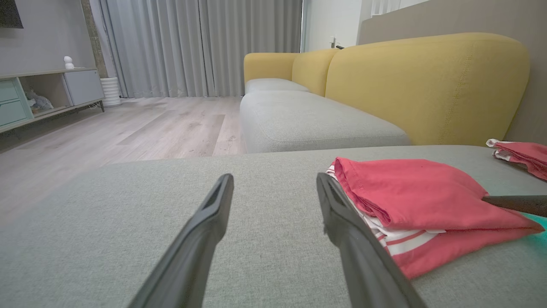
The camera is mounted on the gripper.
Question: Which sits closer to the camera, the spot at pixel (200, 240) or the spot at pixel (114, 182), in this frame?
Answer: the spot at pixel (200, 240)

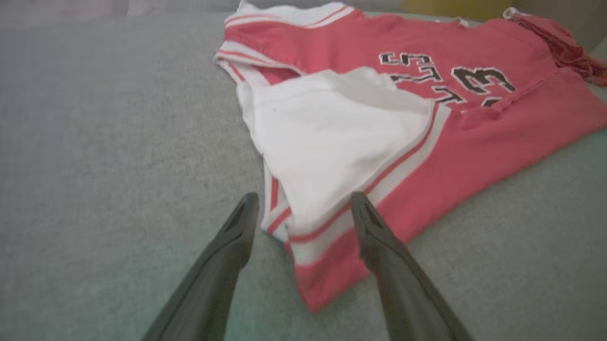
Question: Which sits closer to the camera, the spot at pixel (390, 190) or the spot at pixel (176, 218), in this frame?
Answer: the spot at pixel (176, 218)

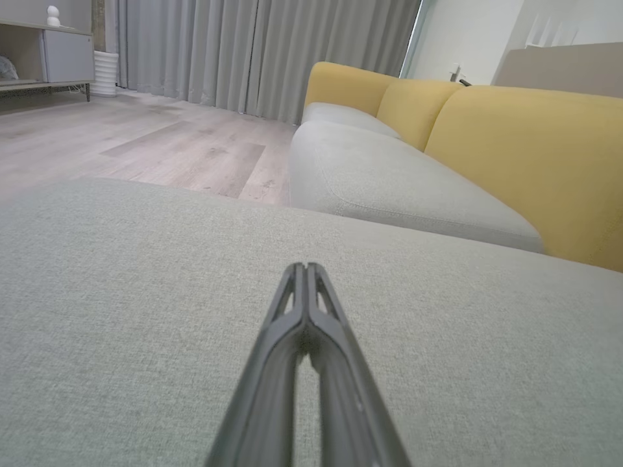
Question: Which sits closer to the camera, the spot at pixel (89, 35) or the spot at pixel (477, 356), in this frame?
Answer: the spot at pixel (477, 356)

